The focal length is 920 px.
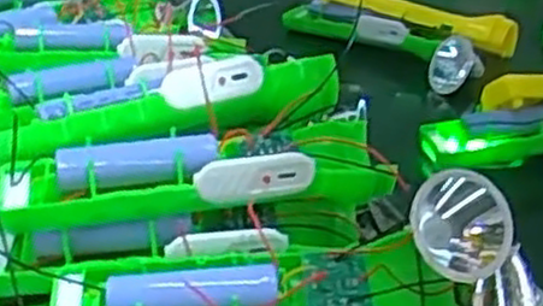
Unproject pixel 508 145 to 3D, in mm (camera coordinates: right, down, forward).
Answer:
(152, -5, 581)

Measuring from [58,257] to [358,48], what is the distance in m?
0.442

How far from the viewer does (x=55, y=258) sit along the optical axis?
403 mm

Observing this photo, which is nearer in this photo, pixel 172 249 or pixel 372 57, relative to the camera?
pixel 172 249

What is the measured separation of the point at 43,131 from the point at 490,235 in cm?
20.6

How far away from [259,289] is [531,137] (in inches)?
10.91

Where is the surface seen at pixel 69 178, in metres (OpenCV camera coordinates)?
(-0.085, 0.011, 0.397)

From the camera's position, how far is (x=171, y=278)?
37.4 centimetres

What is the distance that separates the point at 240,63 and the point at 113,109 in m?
0.065

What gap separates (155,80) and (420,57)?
338 mm

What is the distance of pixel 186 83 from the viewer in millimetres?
446

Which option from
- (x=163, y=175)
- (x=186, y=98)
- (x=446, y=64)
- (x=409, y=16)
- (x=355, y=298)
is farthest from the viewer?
(x=409, y=16)

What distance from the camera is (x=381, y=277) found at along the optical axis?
0.375 metres

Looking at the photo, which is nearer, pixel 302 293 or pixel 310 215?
pixel 302 293

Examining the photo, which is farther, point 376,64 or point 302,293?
point 376,64

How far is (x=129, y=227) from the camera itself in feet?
1.315

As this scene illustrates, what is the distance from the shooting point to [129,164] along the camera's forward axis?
404mm

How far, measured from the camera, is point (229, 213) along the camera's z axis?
0.408m

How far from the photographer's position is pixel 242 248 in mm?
391

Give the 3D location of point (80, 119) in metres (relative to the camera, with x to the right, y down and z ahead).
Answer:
(-0.089, -0.016, 0.439)

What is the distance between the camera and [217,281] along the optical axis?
0.371 meters

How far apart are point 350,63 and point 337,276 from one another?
44.6 centimetres

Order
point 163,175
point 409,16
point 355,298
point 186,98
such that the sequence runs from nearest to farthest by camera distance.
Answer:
point 355,298, point 163,175, point 186,98, point 409,16
